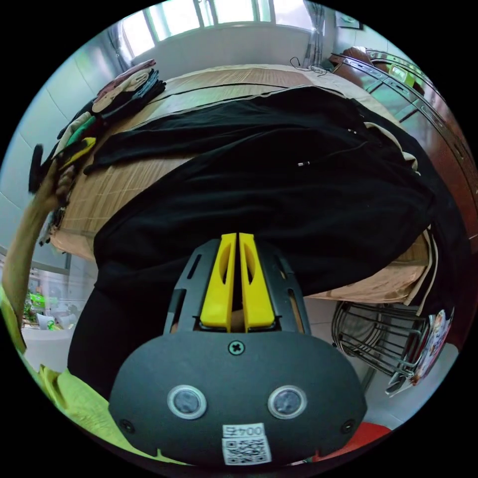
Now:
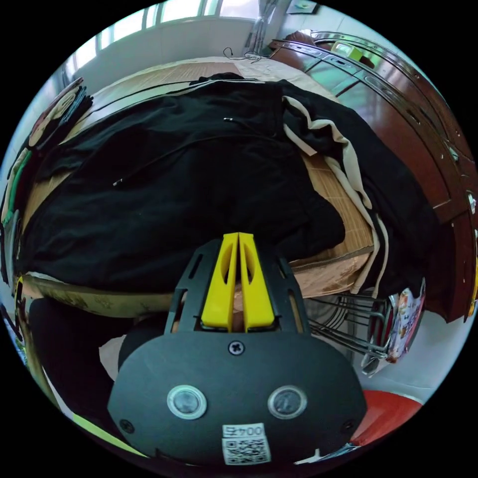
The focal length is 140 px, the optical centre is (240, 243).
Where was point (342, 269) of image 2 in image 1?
[406, 276]
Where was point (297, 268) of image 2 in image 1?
[388, 263]
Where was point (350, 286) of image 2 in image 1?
[405, 297]
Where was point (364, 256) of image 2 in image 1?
[420, 269]
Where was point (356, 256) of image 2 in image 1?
[418, 266]
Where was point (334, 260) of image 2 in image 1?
[407, 264]
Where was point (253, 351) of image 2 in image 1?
on the gripper
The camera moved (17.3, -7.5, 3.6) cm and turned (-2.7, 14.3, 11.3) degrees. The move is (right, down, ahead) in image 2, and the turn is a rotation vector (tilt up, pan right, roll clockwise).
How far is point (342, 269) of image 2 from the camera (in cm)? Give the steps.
Same point in image 1: (406, 276)
Lens distortion: too large to triangulate
Depth by eye ≈ 29.8 cm
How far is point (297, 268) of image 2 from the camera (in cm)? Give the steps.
Same point in image 1: (388, 263)
Lens distortion: too large to triangulate
Depth by eye ≈ 25.2 cm
